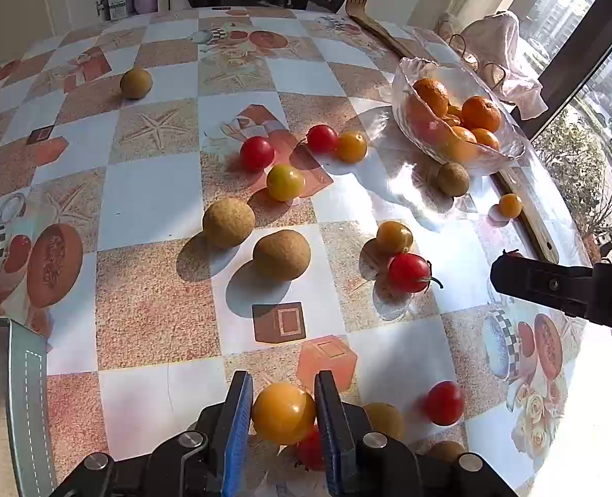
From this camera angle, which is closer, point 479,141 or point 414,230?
point 414,230

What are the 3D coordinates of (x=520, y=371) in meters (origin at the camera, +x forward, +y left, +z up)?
(0.170, -0.152, -0.077)

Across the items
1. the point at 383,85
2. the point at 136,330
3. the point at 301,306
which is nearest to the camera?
the point at 136,330

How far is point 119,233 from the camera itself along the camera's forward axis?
0.508 feet

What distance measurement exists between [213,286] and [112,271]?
0.186 ft

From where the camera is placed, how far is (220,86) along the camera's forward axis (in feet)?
0.763

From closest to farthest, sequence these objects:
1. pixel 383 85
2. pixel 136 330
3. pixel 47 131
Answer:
pixel 136 330
pixel 47 131
pixel 383 85

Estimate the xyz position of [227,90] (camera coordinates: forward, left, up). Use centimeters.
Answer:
(23.1, 6.0, 13.1)

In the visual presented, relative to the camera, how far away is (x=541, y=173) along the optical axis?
287mm

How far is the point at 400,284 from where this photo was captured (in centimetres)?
16.8

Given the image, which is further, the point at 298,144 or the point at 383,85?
the point at 383,85

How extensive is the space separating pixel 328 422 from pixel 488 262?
0.186m

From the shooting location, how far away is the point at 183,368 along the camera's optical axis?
130mm

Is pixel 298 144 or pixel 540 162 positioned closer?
pixel 298 144

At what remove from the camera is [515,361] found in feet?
0.565

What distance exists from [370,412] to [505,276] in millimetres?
91

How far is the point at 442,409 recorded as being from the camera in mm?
132

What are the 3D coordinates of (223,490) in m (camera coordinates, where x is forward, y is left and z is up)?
(0.053, 0.018, -0.053)

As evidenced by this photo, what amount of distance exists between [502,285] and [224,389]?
14.2 cm

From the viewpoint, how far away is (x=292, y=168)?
17.7cm

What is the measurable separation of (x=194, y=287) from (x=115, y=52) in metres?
0.295

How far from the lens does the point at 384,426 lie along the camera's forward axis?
118mm

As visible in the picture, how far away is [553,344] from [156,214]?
301mm
